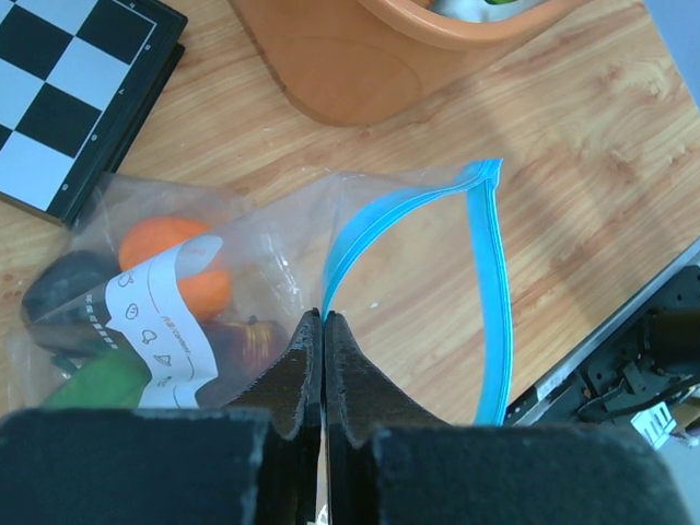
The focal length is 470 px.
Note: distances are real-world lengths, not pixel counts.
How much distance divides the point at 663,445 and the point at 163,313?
489 mm

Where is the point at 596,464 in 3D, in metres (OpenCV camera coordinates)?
(0.017, 0.014, 0.033)

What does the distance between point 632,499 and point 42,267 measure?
337 millimetres

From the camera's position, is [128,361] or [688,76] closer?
[128,361]

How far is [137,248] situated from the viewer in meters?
0.284

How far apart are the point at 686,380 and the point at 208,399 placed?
0.441 m

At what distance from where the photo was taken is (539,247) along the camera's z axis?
1.468ft

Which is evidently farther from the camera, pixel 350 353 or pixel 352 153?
pixel 352 153

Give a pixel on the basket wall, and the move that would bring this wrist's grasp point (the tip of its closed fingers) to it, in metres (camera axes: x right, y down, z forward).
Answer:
(348, 65), offset (0.007, -0.135, 0.130)

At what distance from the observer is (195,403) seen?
0.825ft

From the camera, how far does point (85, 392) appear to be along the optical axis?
258 mm

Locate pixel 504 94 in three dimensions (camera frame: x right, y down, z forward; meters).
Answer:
(0.147, -0.160, 0.457)

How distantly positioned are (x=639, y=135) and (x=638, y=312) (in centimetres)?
19.4

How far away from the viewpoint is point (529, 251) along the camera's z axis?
442 millimetres

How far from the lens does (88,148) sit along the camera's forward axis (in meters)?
0.277

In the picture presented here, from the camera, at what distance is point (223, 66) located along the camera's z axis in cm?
35.5

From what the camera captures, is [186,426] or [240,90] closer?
[186,426]

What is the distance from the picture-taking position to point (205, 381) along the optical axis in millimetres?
255

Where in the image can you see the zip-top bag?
(283,236)
